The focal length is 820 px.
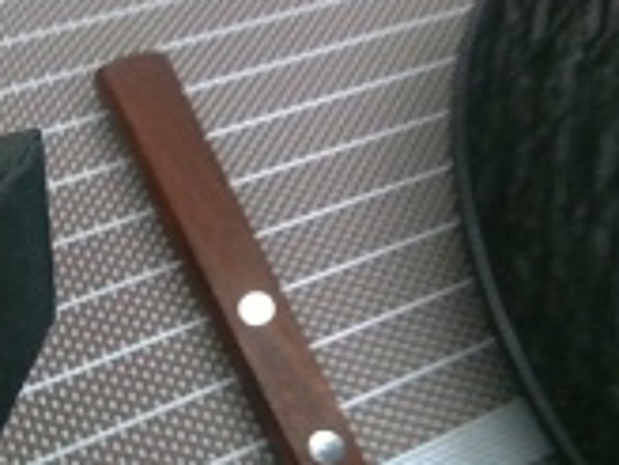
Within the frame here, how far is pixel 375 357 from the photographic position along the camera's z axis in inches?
6.40

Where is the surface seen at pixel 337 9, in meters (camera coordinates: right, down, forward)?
(0.007, -0.055, 0.198)

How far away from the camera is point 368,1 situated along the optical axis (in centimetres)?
20.0

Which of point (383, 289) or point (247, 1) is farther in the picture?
point (247, 1)

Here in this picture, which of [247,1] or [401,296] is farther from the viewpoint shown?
[247,1]

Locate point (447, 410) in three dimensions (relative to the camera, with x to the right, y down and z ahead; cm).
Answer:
(2.6, 3.3, 16.1)

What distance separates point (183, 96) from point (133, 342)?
0.051m

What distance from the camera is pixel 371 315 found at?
0.545 feet

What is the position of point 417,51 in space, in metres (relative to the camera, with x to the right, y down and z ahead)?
(0.026, -0.044, 0.197)

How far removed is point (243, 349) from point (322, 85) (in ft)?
0.227

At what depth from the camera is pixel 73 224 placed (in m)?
0.161

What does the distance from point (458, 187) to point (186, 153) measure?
5.3 centimetres

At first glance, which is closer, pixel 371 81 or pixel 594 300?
pixel 594 300

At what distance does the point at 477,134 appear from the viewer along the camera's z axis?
16.1cm

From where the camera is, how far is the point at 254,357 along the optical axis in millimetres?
148

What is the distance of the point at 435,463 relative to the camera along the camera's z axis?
0.156m

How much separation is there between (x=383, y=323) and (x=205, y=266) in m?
0.038

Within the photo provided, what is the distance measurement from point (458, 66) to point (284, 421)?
77 millimetres

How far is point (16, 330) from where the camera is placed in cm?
9.1

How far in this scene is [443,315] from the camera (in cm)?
16.9
